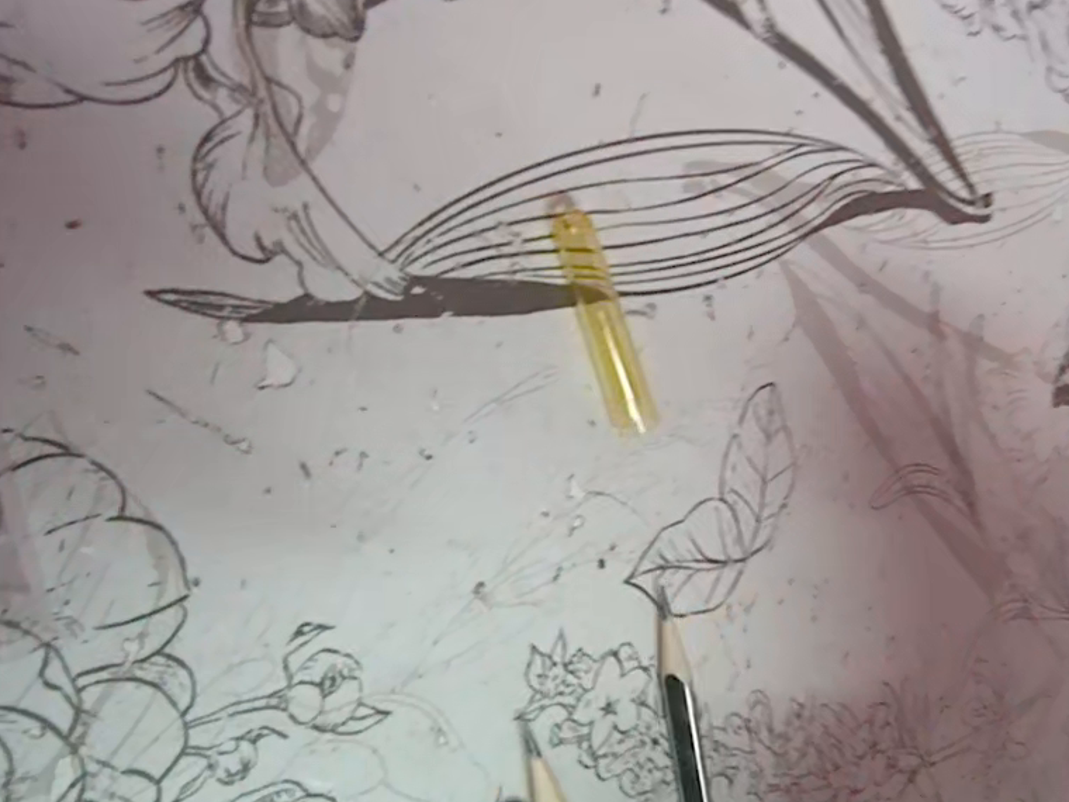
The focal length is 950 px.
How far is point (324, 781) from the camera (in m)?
0.17
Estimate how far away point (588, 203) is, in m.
0.21
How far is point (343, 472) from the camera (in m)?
0.17
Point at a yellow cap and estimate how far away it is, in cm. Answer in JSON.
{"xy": [604, 315], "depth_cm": 21.1}
